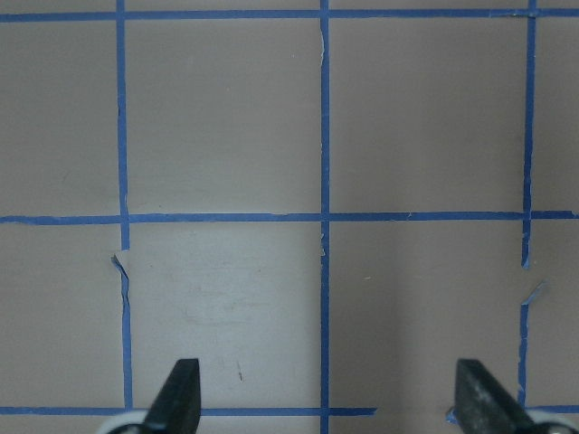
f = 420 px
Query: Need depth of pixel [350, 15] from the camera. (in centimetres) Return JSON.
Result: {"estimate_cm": 48.8}
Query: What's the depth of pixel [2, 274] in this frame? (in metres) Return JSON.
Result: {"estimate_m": 0.504}
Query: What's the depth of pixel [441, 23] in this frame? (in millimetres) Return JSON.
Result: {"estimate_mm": 488}
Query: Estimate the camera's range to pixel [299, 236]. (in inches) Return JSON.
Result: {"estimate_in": 19.7}
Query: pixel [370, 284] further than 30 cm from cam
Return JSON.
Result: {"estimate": true}
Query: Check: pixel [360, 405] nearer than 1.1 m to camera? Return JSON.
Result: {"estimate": true}
